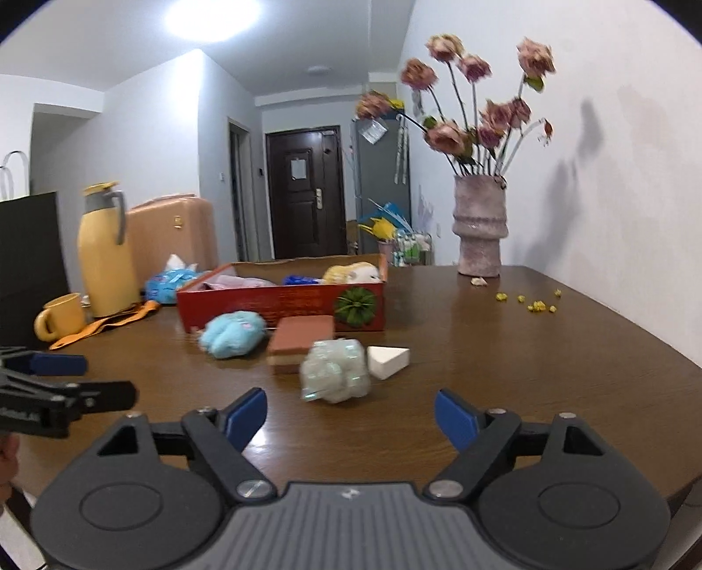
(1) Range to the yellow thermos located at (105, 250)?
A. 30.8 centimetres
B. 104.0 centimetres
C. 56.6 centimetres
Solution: C. 56.6 centimetres
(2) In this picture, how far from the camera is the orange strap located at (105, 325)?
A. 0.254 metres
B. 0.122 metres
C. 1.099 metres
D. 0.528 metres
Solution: D. 0.528 metres
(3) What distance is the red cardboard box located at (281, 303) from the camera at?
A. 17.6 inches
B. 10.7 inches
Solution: A. 17.6 inches
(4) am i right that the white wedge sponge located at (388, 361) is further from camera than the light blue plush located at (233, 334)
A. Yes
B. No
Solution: B. No
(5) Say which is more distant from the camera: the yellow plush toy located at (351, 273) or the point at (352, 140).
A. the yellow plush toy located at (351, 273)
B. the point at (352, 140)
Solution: B. the point at (352, 140)
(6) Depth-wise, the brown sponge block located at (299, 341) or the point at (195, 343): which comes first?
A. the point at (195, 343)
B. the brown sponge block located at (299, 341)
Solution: B. the brown sponge block located at (299, 341)
